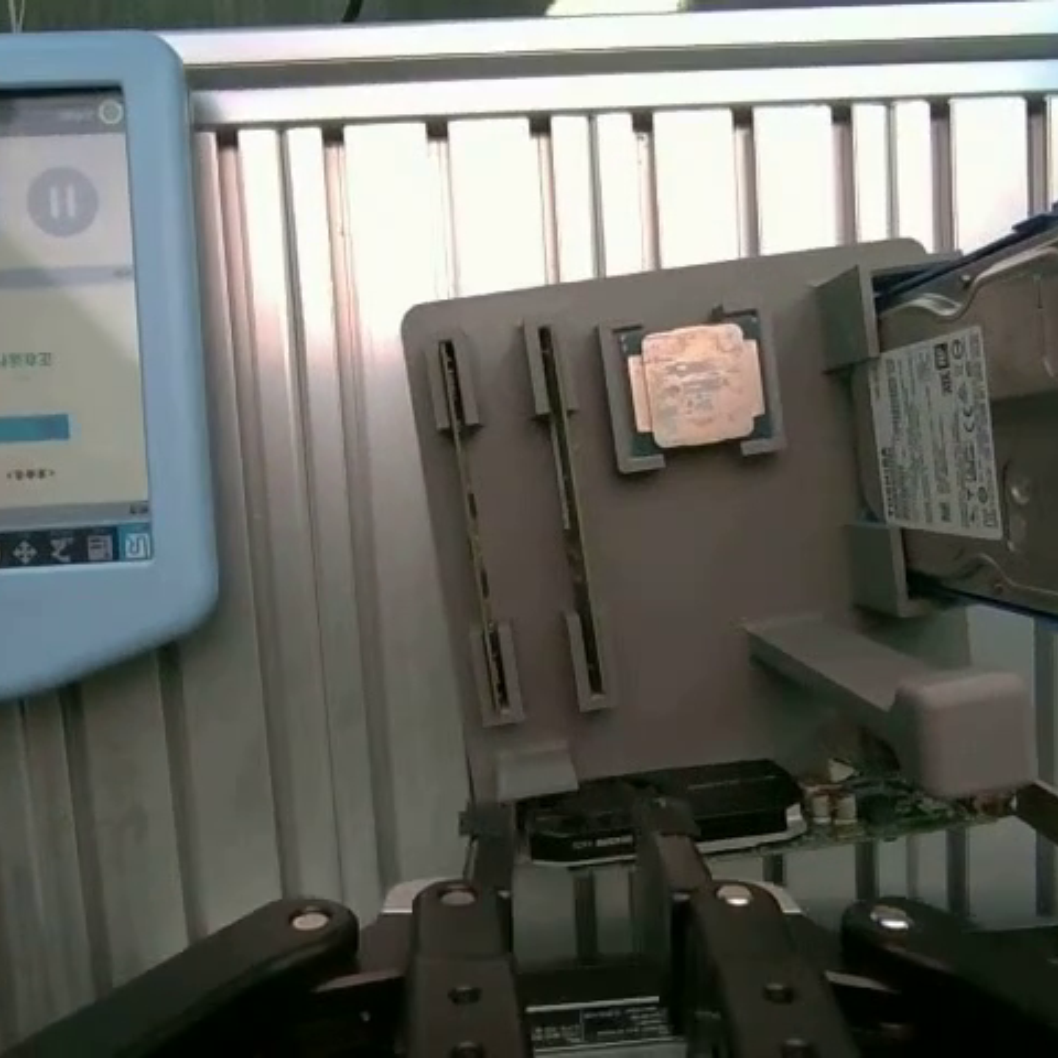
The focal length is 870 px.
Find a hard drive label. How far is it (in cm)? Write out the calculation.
Pixel: (929, 397)
Opposite edges: (923, 341), (944, 532)
Span in pixels = sqrt((944 - 923)^2 + (532 - 341)^2) = 192 px
True span: about 6.1 cm
Distance from the camera = focal length * true span / span in pixels = 870 * 6.1 / 192 = 27.6 cm
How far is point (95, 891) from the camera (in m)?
0.345
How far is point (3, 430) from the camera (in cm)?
29.8
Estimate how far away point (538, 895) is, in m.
0.356
